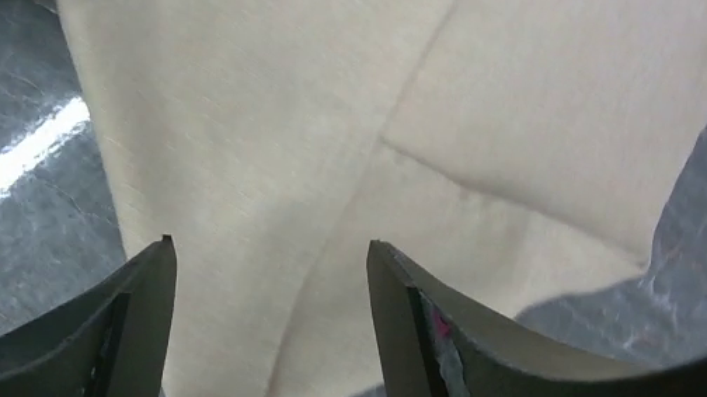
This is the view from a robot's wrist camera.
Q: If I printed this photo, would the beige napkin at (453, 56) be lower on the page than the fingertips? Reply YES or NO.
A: NO.
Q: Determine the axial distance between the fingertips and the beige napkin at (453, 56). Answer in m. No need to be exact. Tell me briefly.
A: Roughly 0.13 m ahead of the tips.
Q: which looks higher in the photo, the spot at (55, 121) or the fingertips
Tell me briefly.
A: The spot at (55, 121) is higher in the photo.
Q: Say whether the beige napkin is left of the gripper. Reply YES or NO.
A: NO
